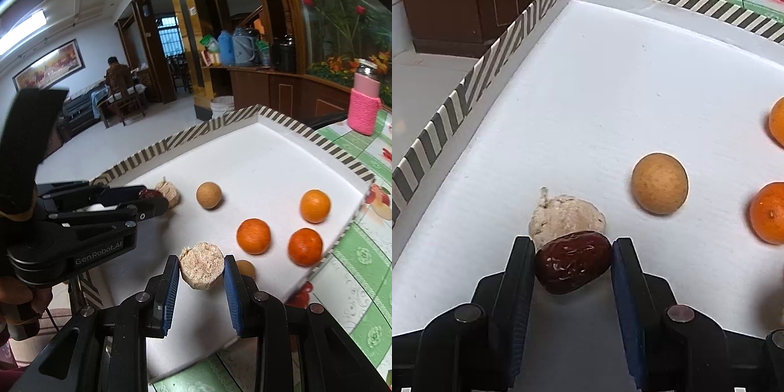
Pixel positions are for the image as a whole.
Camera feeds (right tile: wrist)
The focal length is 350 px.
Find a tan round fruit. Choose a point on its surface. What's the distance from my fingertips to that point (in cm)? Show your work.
Where the fingertips would meet: pixel (570, 257), depth ≈ 13.1 cm
Tan round fruit: pixel (659, 183), depth ≈ 14.6 cm
Forward = object depth - fingertip depth = 14.6 - 13.1 = 1.5 cm
Right of the fingertips ≈ 3.8 cm
Down from the fingertips ≈ -2.7 cm
Distance = √(forward² + right² + down²) = √(1.5² + 3.8² + (-2.7)²) = 4.9 cm
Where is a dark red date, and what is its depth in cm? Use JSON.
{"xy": [572, 261], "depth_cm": 11.1}
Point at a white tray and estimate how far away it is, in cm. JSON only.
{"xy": [632, 68], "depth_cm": 22.7}
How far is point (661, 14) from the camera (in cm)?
26.5
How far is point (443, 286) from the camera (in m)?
0.129
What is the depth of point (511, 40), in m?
0.185
